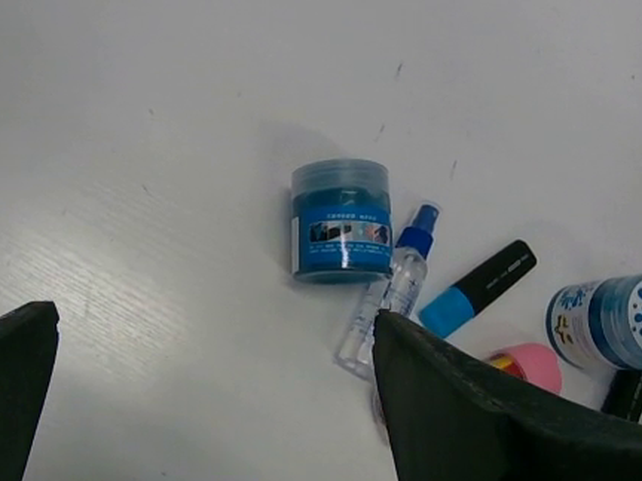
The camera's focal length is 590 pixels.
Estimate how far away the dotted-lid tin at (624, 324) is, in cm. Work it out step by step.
Actual size ~ 6.1 cm
Endpoints: (624, 276), (624, 368)
Size in pixels = 368 - 276 = 92 px
Distance = focal length * actual size / size in pixels = 590 * 6.1 / 92 = 39.1 cm
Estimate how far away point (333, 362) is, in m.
0.393
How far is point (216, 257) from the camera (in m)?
0.389
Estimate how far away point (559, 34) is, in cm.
48.7
